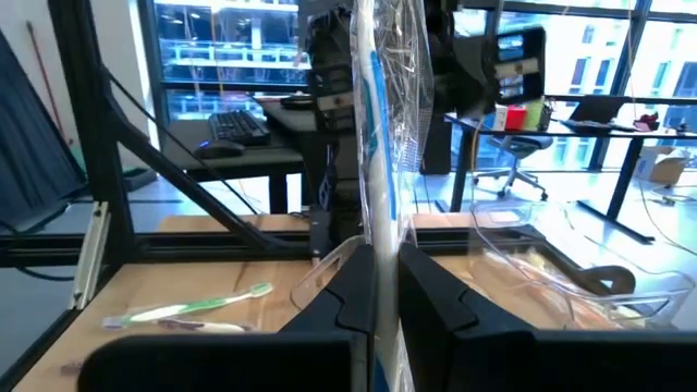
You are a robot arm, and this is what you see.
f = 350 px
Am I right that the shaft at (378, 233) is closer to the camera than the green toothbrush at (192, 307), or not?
Yes
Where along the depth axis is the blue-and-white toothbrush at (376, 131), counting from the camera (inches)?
4 inches
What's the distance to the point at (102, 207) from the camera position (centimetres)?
51 centimetres
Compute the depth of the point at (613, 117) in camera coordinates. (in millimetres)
2759 millimetres
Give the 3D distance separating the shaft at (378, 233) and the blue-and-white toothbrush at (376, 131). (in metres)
0.03 metres
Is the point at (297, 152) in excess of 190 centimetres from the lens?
No
